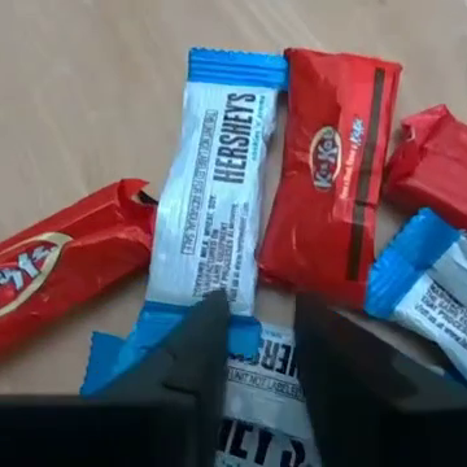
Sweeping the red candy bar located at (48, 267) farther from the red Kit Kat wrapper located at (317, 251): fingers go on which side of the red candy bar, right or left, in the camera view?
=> right
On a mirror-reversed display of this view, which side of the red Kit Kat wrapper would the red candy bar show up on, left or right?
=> right
